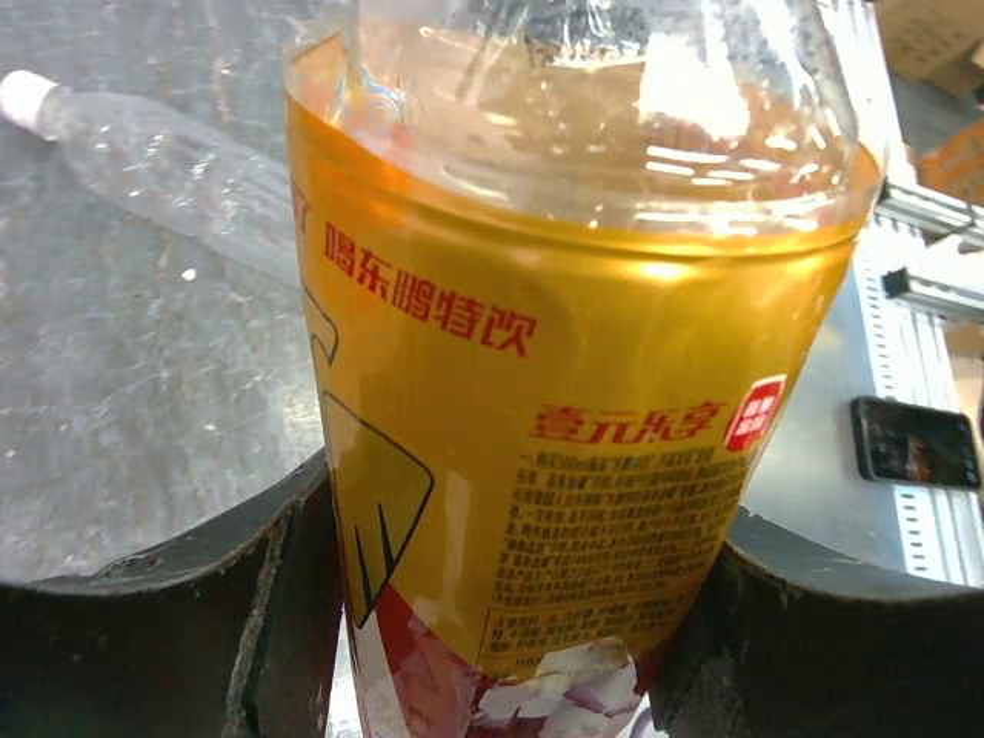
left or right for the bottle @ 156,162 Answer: The side of the gripper that the bottle @ 156,162 is on is the left.
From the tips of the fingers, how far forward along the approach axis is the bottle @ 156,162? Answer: The axial distance from the jaws to the bottle @ 156,162 is 24 cm.
